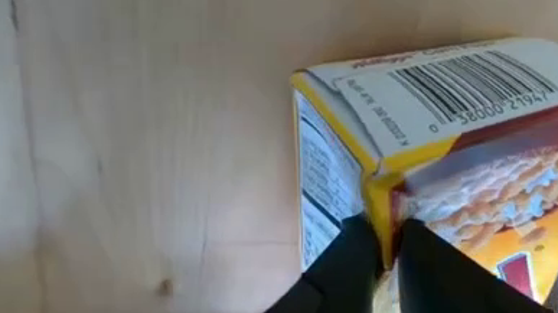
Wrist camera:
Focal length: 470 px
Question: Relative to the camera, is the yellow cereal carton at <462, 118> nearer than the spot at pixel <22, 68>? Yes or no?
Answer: Yes

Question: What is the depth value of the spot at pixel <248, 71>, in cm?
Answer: Maybe 12.6 cm.

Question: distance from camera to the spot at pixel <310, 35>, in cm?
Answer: About 12.2 cm from the camera.

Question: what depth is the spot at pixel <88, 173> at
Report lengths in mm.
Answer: 136 mm.

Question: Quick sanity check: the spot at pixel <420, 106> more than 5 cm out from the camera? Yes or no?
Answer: Yes

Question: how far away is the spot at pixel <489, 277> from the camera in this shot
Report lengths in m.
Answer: Roughly 0.071 m.

